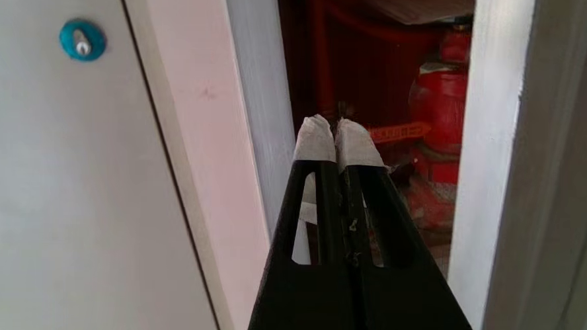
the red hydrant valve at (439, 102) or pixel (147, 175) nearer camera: the red hydrant valve at (439, 102)
